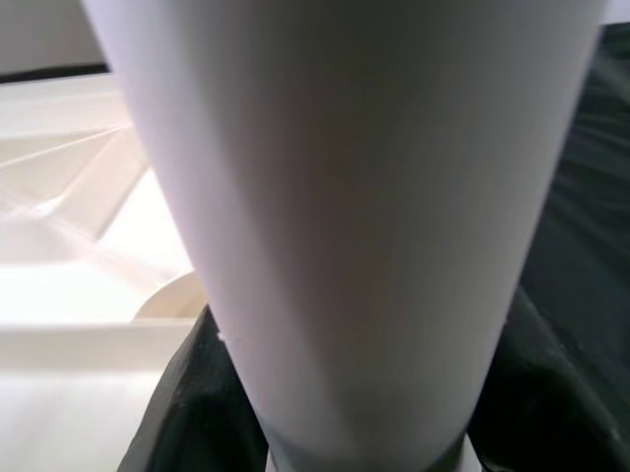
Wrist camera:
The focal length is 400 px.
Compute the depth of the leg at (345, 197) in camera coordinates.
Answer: ~4.5 centimeters
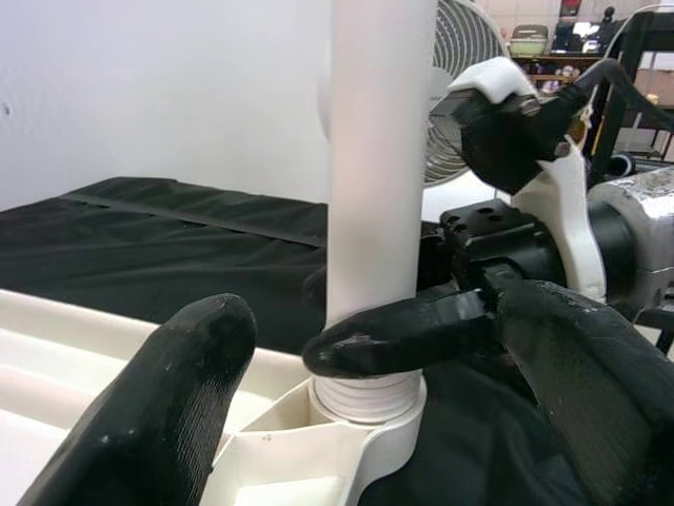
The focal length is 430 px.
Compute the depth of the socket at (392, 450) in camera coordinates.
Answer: ~18.8 centimeters
